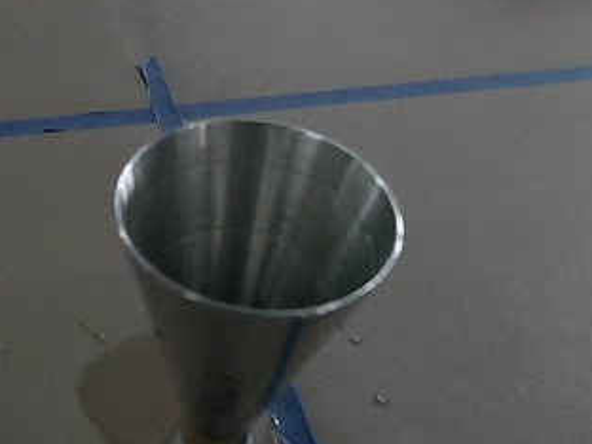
Depth comparison between the point at (x=479, y=80) and the point at (x=243, y=363): which is farther?
The point at (x=479, y=80)
distance camera the point at (x=344, y=262)
Use millimeters. No need to be exact.
About 162 mm
At what distance from the camera does the point at (x=243, y=222) appear (millimeters)? No need to be exact.
About 172 mm
If I'm looking through this camera, how far away is the point at (x=262, y=391) (millimeters)? No need to be exact.
About 159 mm
